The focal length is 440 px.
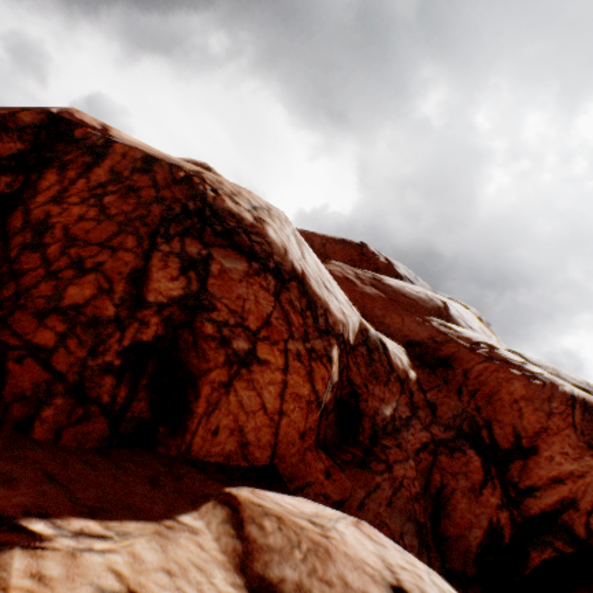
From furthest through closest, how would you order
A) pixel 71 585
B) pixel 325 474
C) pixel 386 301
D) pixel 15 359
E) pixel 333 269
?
pixel 333 269
pixel 386 301
pixel 325 474
pixel 15 359
pixel 71 585

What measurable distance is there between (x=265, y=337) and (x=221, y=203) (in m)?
3.10

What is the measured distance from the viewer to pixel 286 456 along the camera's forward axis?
998cm

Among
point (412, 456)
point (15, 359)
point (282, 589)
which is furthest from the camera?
point (412, 456)

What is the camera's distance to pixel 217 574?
611cm

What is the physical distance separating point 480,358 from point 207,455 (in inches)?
421

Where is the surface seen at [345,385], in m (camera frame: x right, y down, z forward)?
(1.31, 2.28, 11.81)

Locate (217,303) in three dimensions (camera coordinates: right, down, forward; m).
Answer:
(-1.56, 0.10, 8.74)

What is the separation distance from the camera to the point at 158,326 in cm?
806

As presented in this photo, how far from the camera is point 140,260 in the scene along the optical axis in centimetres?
819

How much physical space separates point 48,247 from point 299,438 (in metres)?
6.50

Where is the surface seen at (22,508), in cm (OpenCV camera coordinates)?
(-319, 244, 546)

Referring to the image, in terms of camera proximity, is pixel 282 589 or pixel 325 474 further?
pixel 325 474

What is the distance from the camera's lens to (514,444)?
13683 mm

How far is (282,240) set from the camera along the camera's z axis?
35.4ft

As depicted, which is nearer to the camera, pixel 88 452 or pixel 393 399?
pixel 88 452

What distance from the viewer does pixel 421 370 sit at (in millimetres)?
15404

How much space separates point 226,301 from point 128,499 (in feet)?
12.2

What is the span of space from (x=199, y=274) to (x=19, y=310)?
121 inches

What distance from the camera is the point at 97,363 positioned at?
7.47m

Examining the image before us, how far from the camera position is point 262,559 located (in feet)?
21.7

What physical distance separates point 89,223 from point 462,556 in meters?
12.4

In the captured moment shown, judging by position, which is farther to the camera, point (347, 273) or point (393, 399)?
point (347, 273)
